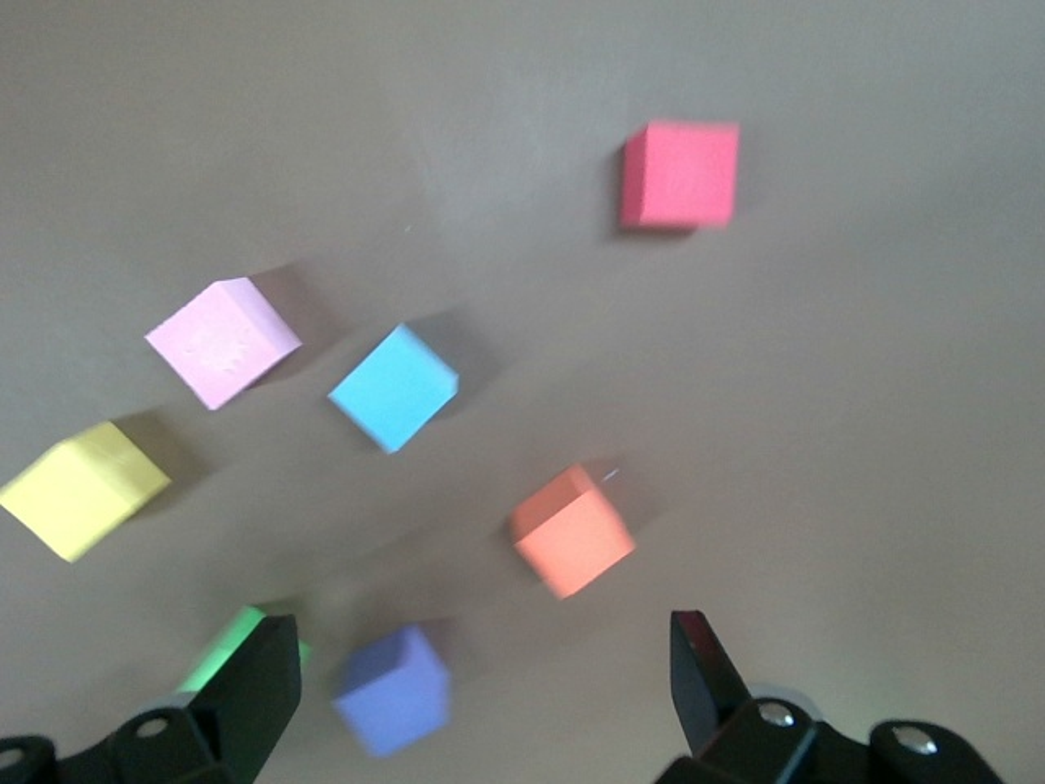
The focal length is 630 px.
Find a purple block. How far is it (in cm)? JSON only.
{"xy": [394, 701], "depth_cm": 47.5}
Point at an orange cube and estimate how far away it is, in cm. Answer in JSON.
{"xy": [567, 530], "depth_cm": 45.9}
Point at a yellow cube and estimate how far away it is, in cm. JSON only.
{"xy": [92, 481], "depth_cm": 41.9}
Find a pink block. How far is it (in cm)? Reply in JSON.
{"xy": [226, 338], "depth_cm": 40.8}
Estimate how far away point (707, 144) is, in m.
0.411
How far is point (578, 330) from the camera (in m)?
0.488
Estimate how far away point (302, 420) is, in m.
0.483
